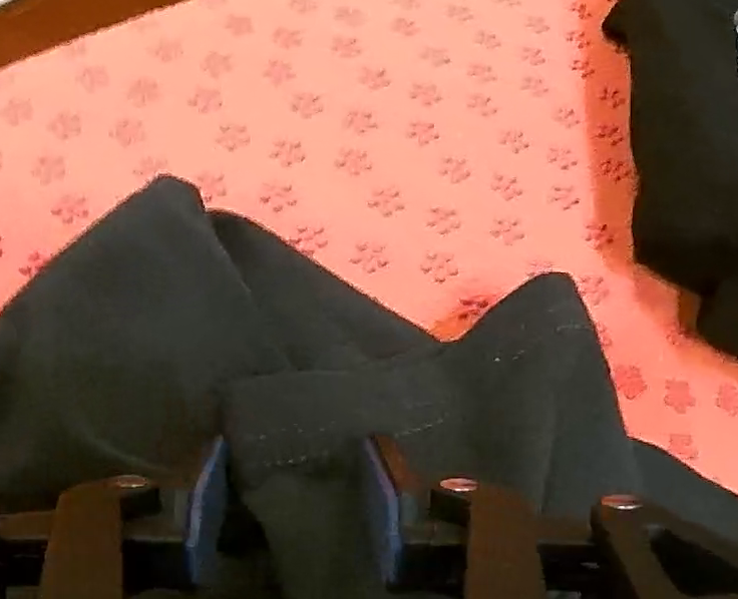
Which lies at a shorter distance from the camera: the spot at pixel (109,356) or the spot at pixel (307,200)? Answer: The spot at pixel (109,356)
Give me the depth of the spot at pixel (262,527). Answer: 5.7 inches
Calculate the distance from the spot at pixel (570,82) to the spot at pixel (109,356). Answer: 8.2 inches
Tell me which of the spot at pixel (582,575) and the spot at pixel (570,82) sits nearer to the lens. Answer: The spot at pixel (582,575)
Give me the depth of the spot at pixel (675,230). Answer: 8.6 inches
How far is the spot at pixel (307,200) to the spot at pixel (582,575)? Answer: 6.5 inches
Kindly provide the distance between the spot at pixel (675,230) and the spot at pixel (597,102). Answer: 3.4 inches
What's the camera depth reading for the spot at pixel (597,102)? Answer: 11.1 inches
